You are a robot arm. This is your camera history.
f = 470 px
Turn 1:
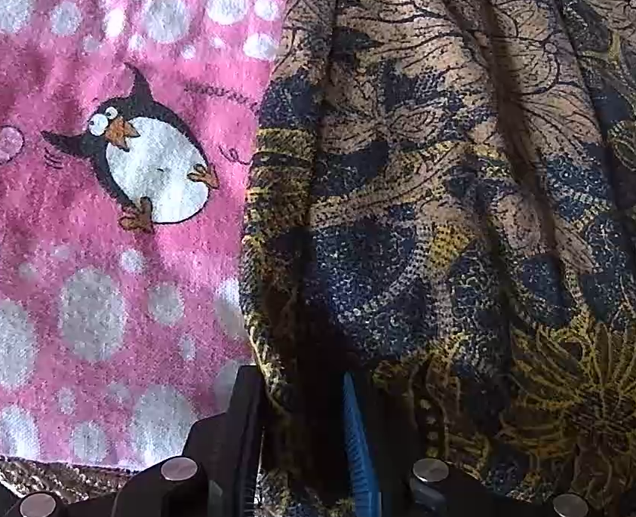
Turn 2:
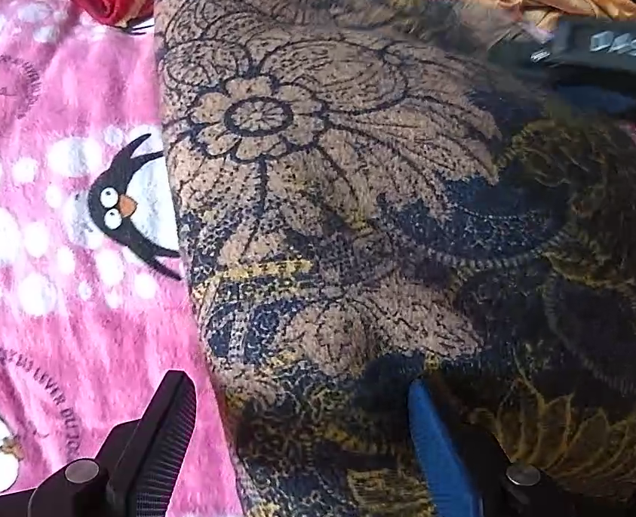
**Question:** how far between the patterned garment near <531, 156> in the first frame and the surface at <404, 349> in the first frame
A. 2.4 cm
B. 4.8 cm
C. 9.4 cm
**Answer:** C

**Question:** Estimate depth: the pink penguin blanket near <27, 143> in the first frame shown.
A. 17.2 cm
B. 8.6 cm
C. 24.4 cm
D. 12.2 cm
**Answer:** D

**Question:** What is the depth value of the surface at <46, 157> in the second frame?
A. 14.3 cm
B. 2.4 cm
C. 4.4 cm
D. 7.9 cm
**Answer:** A

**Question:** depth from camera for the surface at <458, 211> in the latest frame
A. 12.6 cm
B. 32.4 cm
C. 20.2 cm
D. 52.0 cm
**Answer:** A

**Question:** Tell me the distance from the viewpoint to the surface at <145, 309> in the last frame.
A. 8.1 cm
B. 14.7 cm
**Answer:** B

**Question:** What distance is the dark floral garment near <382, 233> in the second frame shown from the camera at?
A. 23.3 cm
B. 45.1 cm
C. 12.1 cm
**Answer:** C

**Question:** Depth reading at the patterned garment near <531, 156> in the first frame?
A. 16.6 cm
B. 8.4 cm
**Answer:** A

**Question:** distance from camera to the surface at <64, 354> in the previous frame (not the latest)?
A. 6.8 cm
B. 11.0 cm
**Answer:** B

